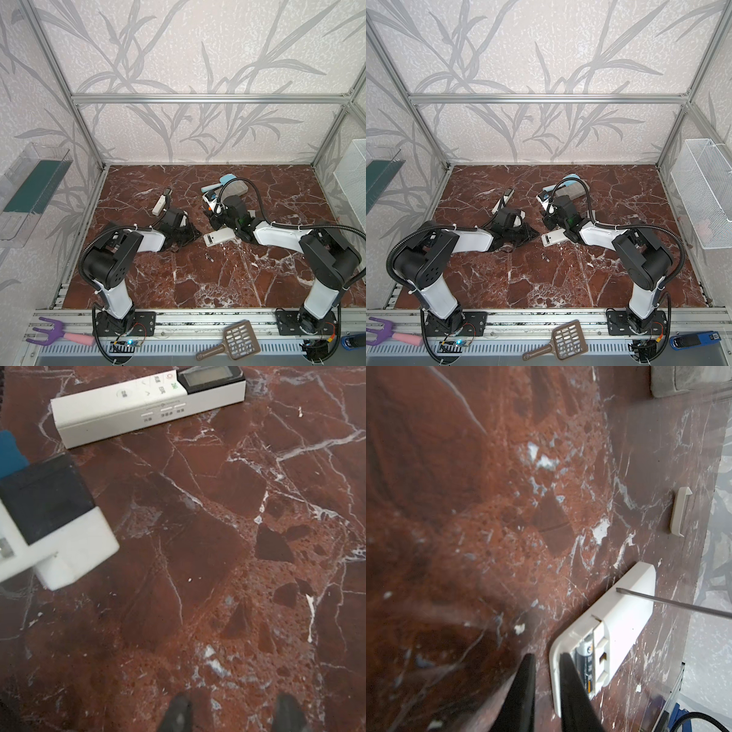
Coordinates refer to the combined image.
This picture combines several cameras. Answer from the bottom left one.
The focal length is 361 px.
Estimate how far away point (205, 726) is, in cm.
18.5
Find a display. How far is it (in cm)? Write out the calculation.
Pixel: (211, 376)
Edge pixels: (186, 380), (228, 368)
Span in the image = √((228 - 186)² + (380 - 368)²) = 44 px
Actual span ≈ 3.7 cm
Distance from the camera = focal length × actual span / span in the image = 361 × 3.7 / 44 = 30.4 cm
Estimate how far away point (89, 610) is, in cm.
21.4
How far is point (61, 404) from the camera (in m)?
0.273
